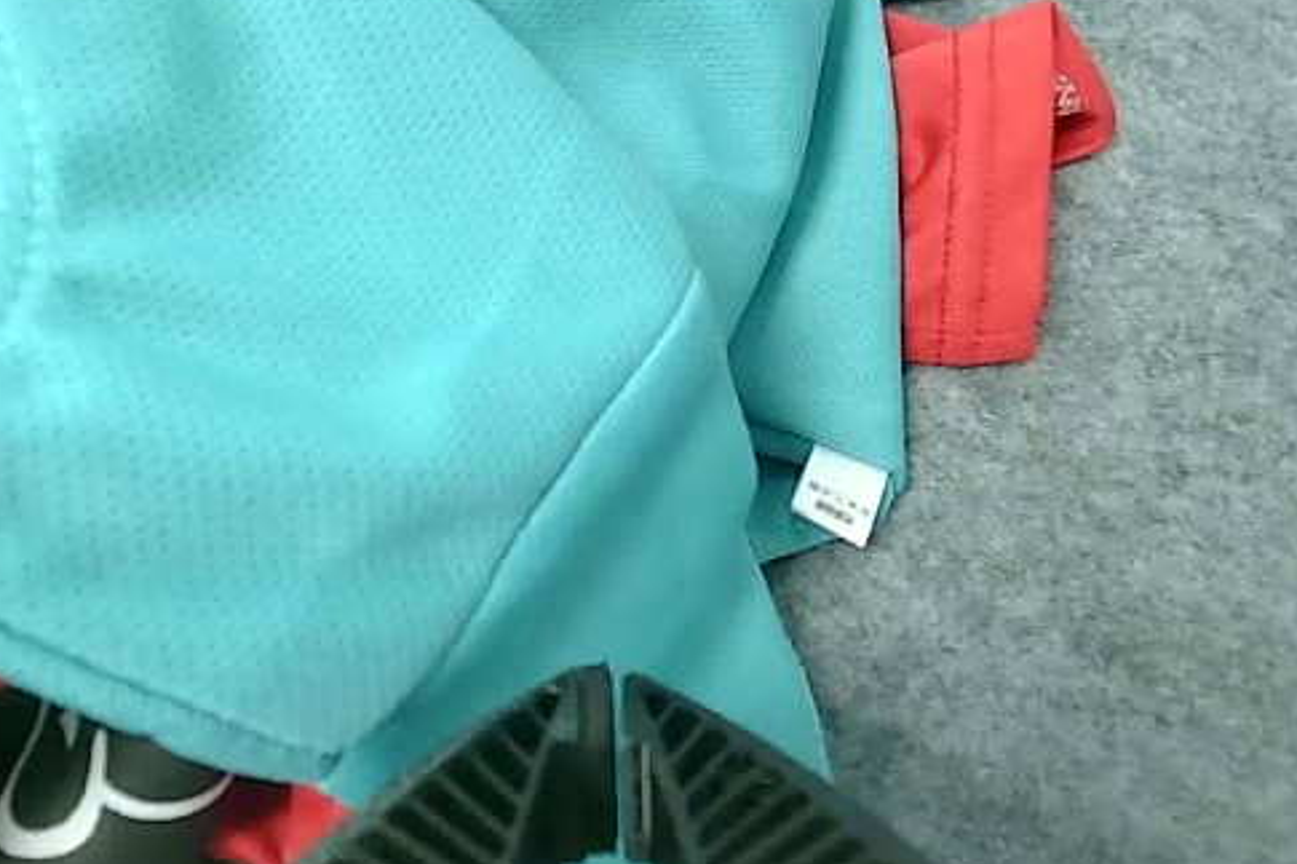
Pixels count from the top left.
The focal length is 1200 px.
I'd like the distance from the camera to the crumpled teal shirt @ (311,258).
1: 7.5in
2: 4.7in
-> 2
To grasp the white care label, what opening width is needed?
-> 0.5in
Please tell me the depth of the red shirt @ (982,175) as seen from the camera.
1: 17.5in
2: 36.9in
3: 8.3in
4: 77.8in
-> 3
